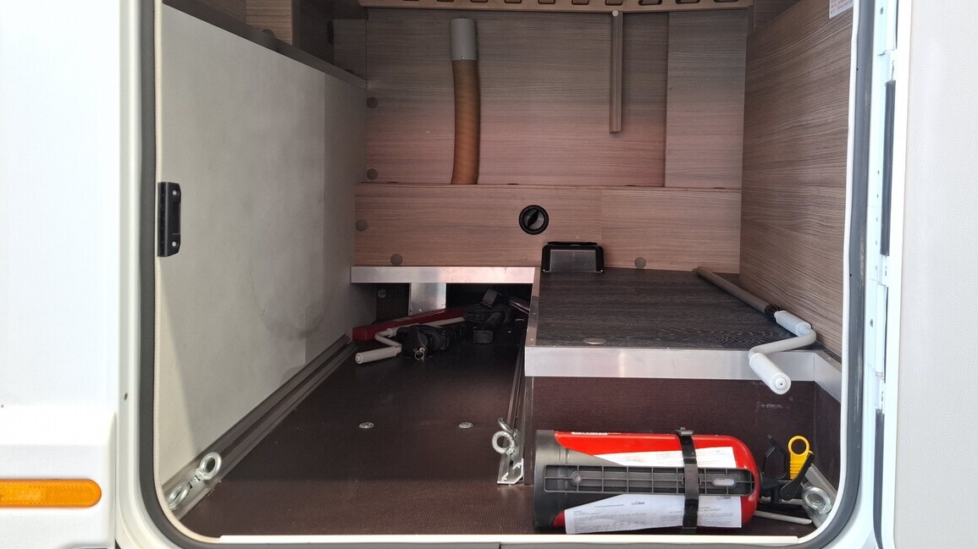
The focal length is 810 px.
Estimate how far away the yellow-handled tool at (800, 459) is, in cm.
100.5
